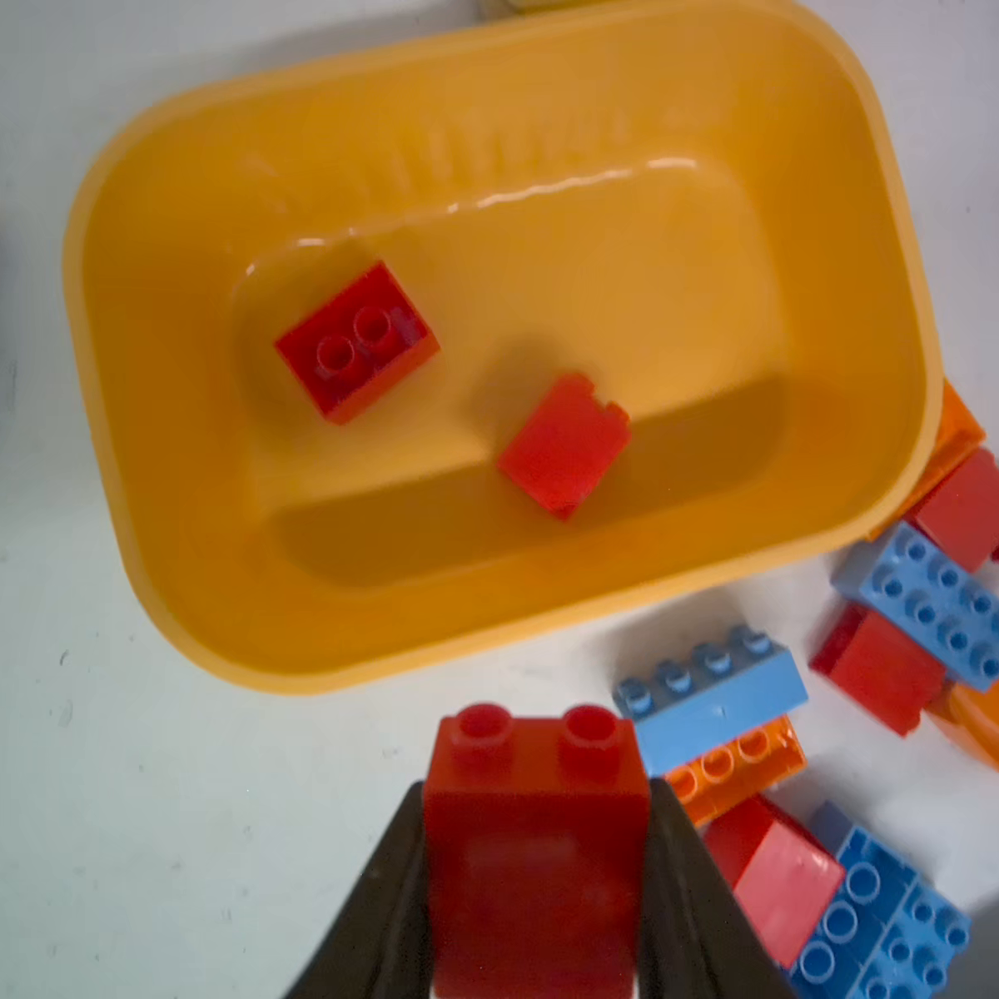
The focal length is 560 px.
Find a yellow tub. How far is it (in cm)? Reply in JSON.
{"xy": [168, 484], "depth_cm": 17.1}
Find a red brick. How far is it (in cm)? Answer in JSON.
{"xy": [536, 892], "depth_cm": 7.6}
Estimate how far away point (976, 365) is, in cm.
24.0
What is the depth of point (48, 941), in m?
0.211
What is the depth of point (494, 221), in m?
0.223
